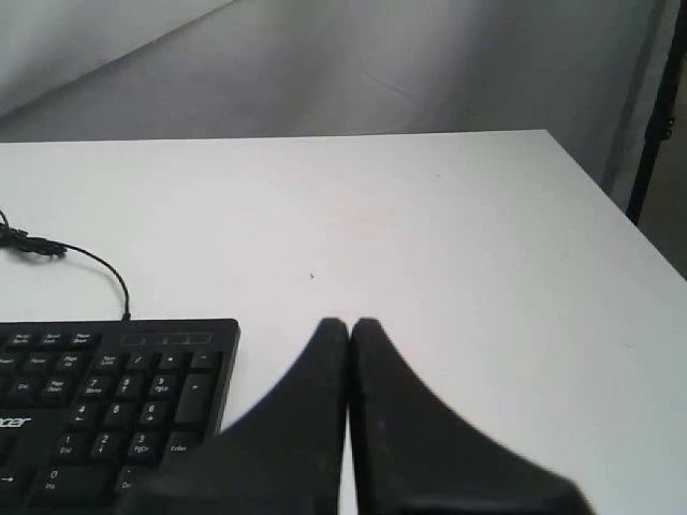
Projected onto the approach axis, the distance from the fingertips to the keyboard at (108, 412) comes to 14.4 centimeters.
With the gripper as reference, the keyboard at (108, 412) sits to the left.
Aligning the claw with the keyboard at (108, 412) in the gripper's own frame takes 13.0 centimeters left and 12.1 centimeters down.
